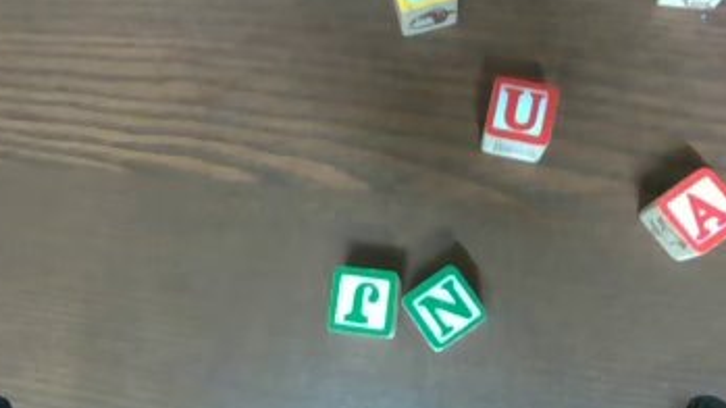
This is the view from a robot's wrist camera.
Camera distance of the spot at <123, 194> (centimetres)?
37.1
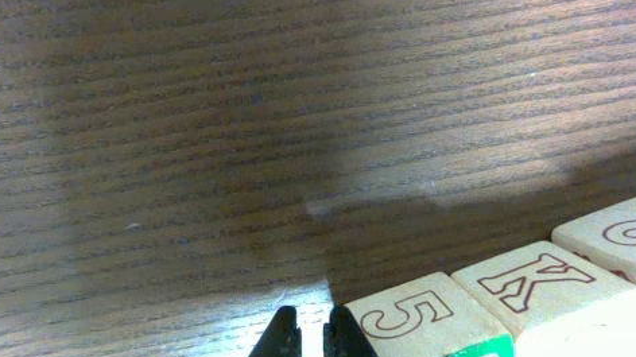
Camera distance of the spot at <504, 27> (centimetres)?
10.4
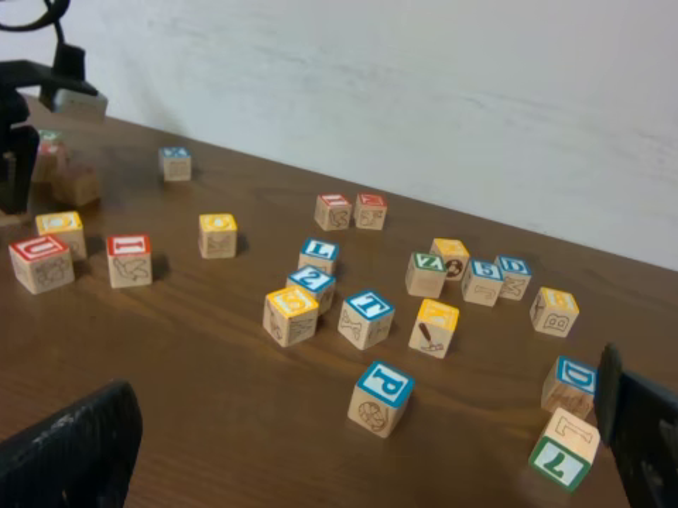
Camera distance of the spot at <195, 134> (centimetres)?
66.7
